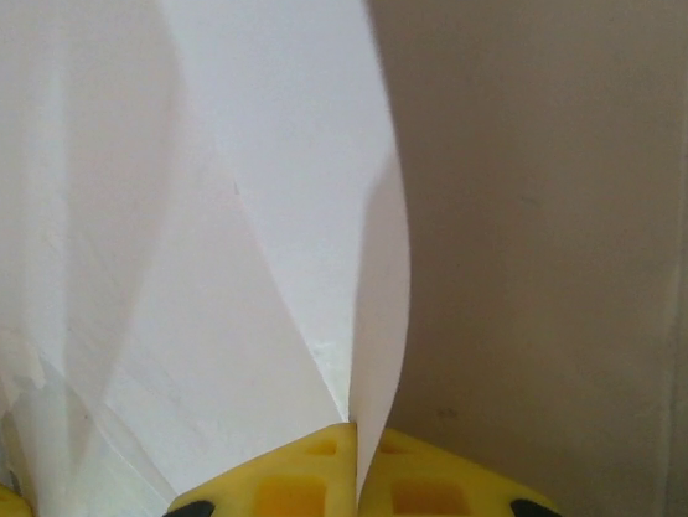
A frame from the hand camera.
pixel (653, 239) observed depth: 6.5 cm.
camera-nearest of the folder at (554, 220) and the sheet at (244, 220): The folder.
camera-to-pixel (270, 363) distance: 11.2 cm.
sensor-to-pixel (309, 500) distance: 7.1 cm.
camera-nearest of pixel (127, 475) and pixel (481, 16): Pixel (481, 16).
pixel (346, 75) observed depth: 8.6 cm.
lens-to-pixel (257, 158) distance: 10.2 cm.
